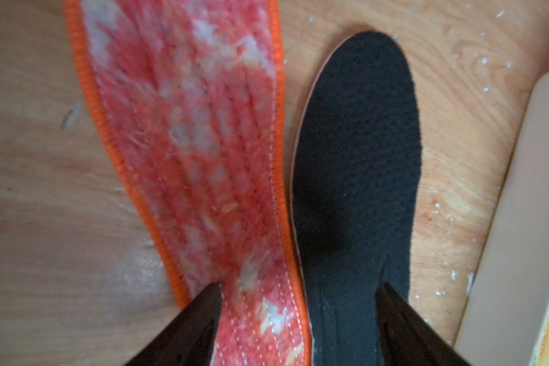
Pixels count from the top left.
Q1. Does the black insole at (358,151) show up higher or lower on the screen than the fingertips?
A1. Higher

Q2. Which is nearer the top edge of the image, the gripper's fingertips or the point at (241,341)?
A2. The gripper's fingertips

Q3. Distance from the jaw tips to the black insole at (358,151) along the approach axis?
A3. ~43 mm

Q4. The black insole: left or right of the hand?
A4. Right

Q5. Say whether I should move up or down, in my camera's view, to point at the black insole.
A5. Up

